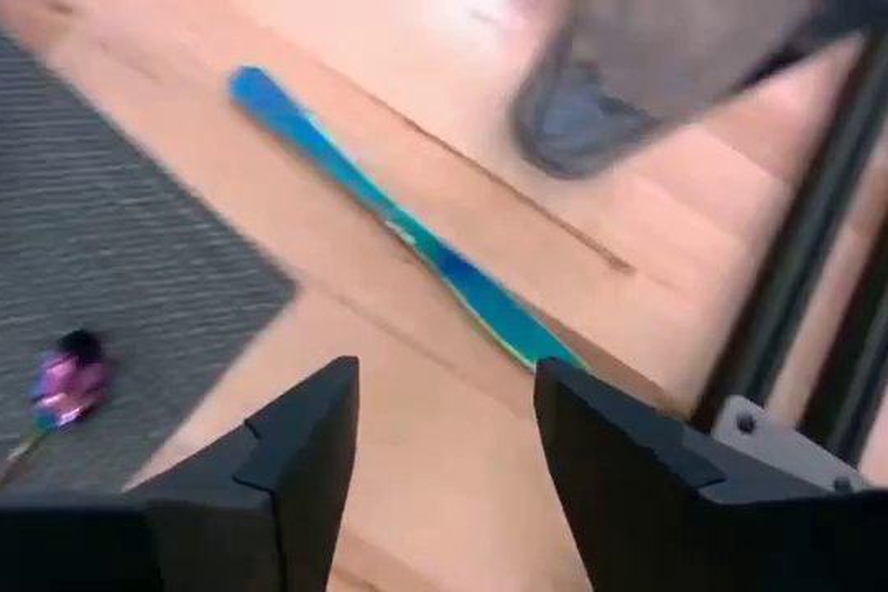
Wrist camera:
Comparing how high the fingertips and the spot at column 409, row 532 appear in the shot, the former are higher.
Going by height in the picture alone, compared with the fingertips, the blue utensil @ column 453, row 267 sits higher.
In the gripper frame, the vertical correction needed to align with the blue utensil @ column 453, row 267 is 20 millimetres down.
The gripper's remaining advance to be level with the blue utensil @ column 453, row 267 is 149 millimetres.
